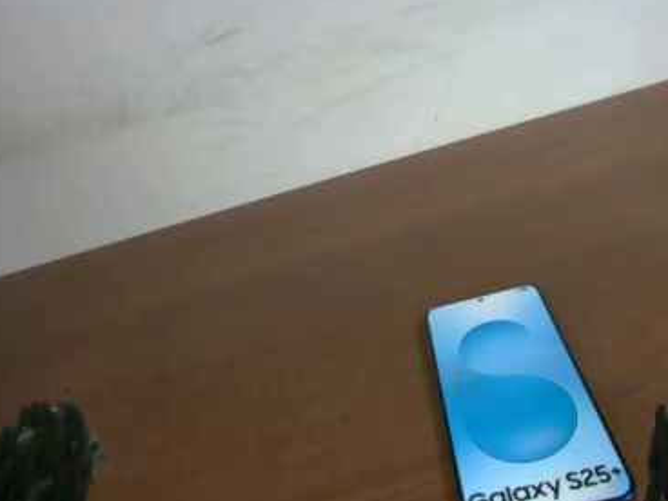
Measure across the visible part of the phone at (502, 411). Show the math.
Actual size ≈ 7.4 cm
Endpoints: (447, 424), (589, 393)
Apparent size = √((589 - 447)² + (424 - 393)²) = 145 px
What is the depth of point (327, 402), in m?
0.35
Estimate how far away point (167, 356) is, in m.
0.43
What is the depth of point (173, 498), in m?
0.32
